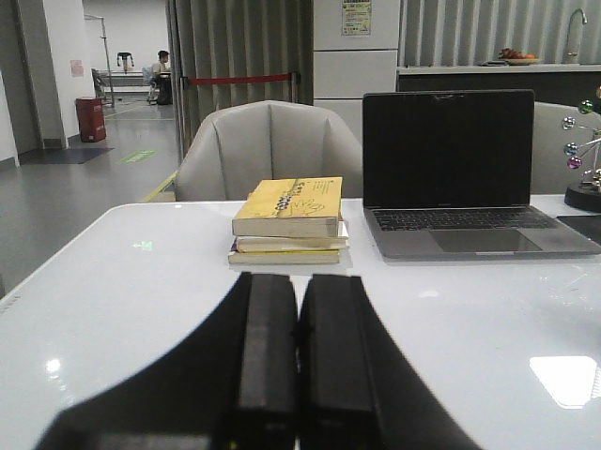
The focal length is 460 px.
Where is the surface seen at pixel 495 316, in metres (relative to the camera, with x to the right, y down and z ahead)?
(0.209, 0.121, 0.499)

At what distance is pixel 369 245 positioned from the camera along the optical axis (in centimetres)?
69.2

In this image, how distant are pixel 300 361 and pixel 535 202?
35.65 inches

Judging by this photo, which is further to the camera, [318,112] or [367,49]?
[367,49]

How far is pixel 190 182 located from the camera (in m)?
1.061

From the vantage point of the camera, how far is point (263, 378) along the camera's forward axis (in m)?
0.080

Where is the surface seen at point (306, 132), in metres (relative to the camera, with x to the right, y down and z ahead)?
(0.013, -0.184, 1.179)

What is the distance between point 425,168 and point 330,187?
7.59 inches

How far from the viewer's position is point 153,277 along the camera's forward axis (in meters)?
0.603

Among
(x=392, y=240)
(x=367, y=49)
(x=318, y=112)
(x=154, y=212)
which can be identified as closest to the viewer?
(x=392, y=240)

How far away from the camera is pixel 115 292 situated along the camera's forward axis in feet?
1.850

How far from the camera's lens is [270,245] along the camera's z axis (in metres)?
0.630

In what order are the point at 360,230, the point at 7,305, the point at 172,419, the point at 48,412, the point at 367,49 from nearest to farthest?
the point at 172,419 < the point at 48,412 < the point at 7,305 < the point at 360,230 < the point at 367,49

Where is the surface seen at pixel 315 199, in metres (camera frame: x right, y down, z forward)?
(0.021, -0.007, 0.692)

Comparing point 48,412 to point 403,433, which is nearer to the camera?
point 403,433

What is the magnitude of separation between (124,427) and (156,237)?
707 millimetres

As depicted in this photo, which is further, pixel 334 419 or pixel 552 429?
pixel 552 429

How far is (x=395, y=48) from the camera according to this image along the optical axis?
3205mm

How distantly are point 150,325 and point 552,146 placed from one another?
0.992 m

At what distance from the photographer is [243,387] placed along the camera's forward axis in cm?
7.7

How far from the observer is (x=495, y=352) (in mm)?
438

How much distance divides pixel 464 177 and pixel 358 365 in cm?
79.7

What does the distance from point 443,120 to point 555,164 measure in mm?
435
